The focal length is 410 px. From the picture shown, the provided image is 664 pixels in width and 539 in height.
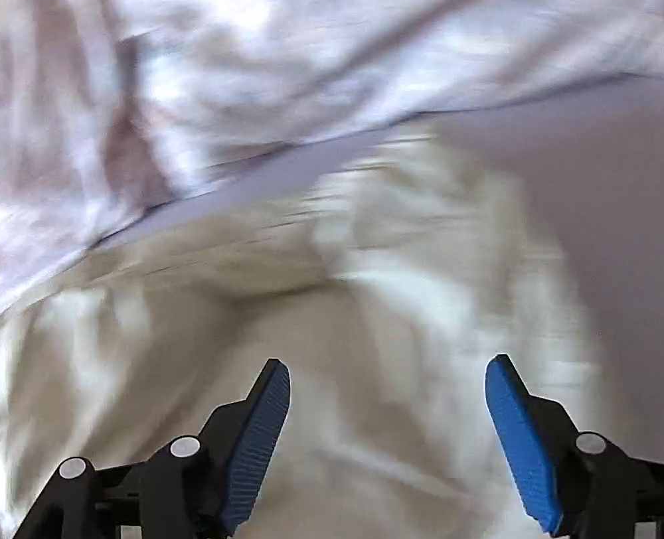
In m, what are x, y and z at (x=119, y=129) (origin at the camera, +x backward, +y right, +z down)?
(-0.361, -0.221, -0.139)

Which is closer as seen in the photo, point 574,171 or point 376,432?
point 376,432

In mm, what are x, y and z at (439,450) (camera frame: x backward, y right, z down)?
(-179, 50, 88)

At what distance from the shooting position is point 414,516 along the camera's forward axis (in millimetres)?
162

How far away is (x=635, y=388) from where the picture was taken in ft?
0.549

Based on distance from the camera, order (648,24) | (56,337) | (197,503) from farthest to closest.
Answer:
1. (648,24)
2. (56,337)
3. (197,503)

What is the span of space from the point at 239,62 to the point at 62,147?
0.703 ft

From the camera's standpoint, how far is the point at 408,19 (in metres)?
0.284

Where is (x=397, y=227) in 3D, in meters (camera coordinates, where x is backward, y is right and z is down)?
(-0.228, 0.037, -0.024)

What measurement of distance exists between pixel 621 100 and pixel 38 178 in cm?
59.0

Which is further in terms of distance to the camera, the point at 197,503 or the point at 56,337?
the point at 56,337

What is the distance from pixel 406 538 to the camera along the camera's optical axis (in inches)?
6.14

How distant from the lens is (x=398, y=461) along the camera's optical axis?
181mm

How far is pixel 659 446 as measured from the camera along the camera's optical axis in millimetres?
148

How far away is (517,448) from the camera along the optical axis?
0.083 meters

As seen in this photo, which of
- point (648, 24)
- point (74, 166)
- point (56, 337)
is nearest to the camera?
point (56, 337)

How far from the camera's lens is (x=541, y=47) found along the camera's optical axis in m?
0.272

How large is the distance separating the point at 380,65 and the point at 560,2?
0.170m

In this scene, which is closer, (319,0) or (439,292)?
(439,292)

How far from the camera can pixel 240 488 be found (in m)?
0.075

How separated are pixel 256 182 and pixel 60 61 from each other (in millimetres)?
255

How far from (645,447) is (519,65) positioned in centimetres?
29.9

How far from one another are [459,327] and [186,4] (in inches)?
13.49
